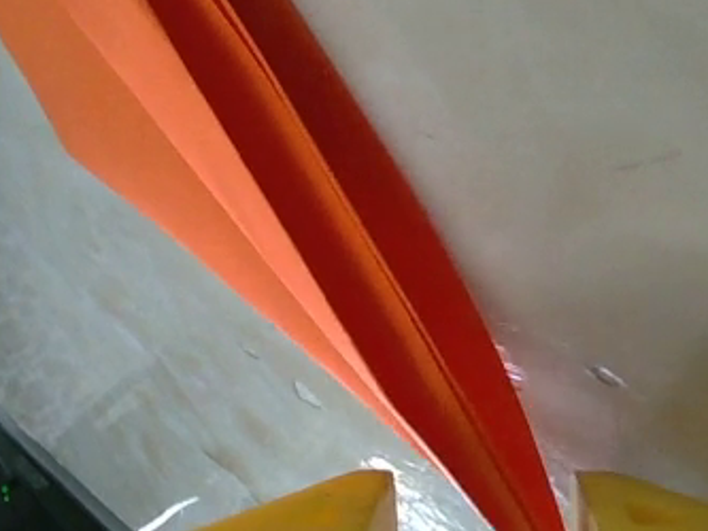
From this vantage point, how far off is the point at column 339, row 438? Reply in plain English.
Looks like 14.3 cm.
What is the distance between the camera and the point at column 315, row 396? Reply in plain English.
The camera is 14.3 cm from the point at column 315, row 396.
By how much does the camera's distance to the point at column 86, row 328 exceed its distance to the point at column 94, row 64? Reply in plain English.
Roughly 10.7 cm.
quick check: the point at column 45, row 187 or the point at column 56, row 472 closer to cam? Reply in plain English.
The point at column 45, row 187 is closer.
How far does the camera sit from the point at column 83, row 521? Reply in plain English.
42.1 cm or so.
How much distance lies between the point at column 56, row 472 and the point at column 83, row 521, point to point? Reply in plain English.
Roughly 2.6 cm in a straight line.
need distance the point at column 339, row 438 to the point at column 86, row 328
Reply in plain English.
About 12.6 cm.
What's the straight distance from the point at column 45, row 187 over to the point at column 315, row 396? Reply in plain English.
Straight line: 10.5 cm.
